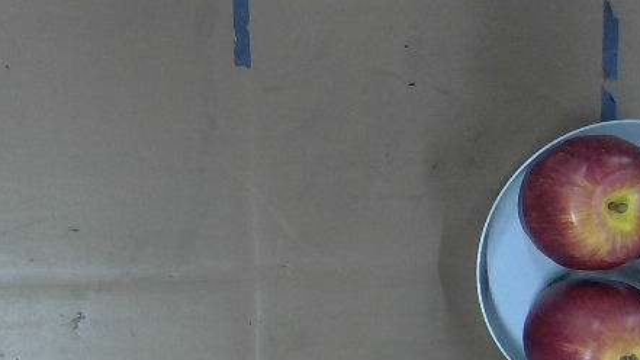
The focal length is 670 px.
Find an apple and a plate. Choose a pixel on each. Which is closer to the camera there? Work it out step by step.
Apple: pixel (597, 195), depth ≈ 37.1 cm
Plate: pixel (513, 270), depth ≈ 43.9 cm
Compare the depths: 37.1 < 43.9
Closer: apple
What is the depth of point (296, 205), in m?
0.44
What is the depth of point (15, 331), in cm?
45.4
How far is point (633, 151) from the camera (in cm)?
37.6
